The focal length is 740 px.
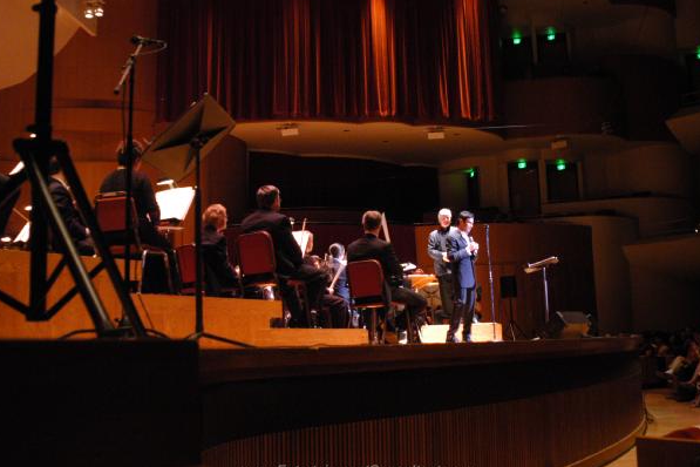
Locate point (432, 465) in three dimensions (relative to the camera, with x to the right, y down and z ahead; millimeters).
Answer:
(415, 1170, 3763)

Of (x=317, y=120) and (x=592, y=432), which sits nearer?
(x=592, y=432)

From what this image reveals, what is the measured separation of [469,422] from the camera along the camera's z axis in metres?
4.11

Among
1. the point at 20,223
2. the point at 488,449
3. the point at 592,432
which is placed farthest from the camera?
the point at 20,223

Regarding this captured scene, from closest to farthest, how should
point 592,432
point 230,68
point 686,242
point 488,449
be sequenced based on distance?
point 488,449 → point 592,432 → point 230,68 → point 686,242

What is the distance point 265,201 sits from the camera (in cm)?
569

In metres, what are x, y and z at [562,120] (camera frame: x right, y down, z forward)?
(4.44, -2.37, 15.53)

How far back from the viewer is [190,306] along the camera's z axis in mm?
4324

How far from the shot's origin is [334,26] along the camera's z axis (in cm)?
1279

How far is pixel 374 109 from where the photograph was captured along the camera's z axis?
1297cm

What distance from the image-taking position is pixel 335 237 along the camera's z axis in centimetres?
1343

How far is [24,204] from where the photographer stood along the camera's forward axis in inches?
391

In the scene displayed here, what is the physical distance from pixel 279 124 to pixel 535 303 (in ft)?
20.4

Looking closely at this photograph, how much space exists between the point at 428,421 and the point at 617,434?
11.2 feet

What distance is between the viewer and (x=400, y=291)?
6.45 meters

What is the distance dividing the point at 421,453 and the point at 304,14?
402 inches

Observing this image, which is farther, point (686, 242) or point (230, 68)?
point (686, 242)

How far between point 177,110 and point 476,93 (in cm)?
547

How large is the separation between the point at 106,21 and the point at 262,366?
409 inches

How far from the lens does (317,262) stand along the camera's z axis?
8.22 meters

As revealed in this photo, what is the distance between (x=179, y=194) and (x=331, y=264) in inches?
124

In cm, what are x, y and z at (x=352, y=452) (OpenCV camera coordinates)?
(1, 92, 314)

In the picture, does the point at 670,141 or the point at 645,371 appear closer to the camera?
the point at 645,371
